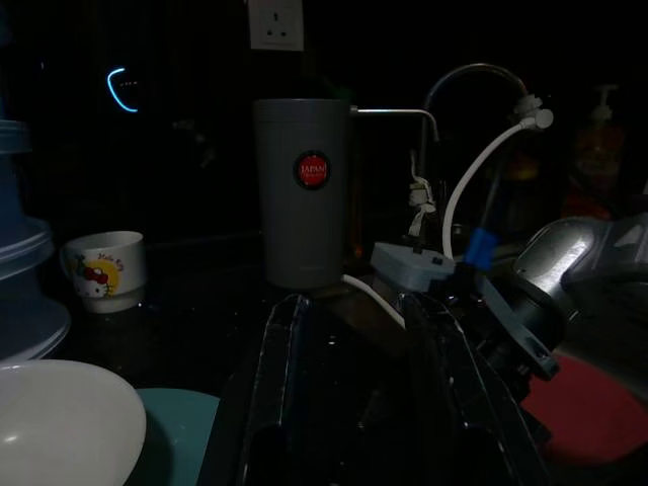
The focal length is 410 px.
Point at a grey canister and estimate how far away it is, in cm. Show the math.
Position in the image: (301, 204)
Endpoints: (259, 194), (345, 194)
Span in pixels = 345 − 259 = 86 px
Physical span ≈ 11.3 cm
Depth = focal length × physical span ÷ span in pixels = 410 × 11.3 ÷ 86 = 53.9 cm
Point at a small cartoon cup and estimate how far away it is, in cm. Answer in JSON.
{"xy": [102, 271], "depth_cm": 46.8}
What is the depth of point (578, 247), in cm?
26.2
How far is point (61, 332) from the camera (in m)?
0.415
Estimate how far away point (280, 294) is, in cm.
54.7
